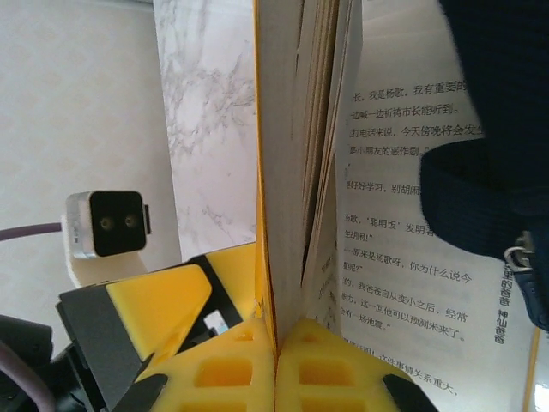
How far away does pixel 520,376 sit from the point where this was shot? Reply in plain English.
5.3 inches.
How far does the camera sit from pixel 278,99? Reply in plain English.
About 2.5 inches.
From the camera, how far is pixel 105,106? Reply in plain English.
Roughly 21.8 inches from the viewpoint.
